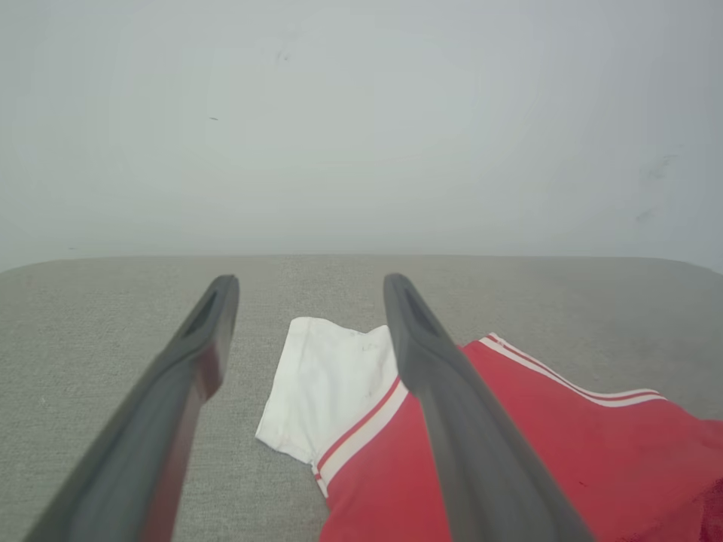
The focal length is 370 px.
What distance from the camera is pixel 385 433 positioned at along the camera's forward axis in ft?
0.835

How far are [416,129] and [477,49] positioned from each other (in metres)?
0.150

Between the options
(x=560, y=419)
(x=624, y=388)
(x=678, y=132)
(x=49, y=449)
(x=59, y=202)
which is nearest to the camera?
(x=49, y=449)

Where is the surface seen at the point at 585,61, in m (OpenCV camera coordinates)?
(0.373, -0.350, 0.627)

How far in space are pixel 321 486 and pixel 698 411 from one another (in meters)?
0.316

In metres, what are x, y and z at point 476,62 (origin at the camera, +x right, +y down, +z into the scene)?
(0.182, -0.333, 0.593)

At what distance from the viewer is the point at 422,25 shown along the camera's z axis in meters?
0.550

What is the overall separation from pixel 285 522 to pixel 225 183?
0.524 m

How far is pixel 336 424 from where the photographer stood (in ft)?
0.864

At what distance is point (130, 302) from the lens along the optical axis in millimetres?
369

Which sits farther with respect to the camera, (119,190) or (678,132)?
(678,132)

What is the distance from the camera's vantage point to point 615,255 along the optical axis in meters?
0.837

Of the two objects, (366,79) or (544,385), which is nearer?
(544,385)

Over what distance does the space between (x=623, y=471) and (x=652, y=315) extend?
0.902 ft

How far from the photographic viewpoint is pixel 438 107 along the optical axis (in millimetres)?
614

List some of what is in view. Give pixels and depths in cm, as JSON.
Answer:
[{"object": "garment", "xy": [587, 442], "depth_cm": 26.7}]

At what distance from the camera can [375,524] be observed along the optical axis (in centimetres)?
20.7

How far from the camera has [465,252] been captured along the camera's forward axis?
0.758 m
